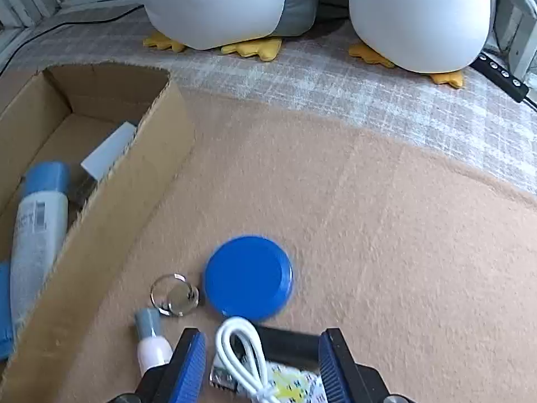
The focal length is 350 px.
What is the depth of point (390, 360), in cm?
17.5
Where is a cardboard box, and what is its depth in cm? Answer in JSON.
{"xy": [67, 108], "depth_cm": 27.8}
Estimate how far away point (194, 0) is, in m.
0.228
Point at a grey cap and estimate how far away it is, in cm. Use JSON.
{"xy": [148, 324], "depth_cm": 18.6}
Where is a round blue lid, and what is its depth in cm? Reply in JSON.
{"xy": [248, 275], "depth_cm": 19.0}
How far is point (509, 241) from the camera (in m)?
0.189
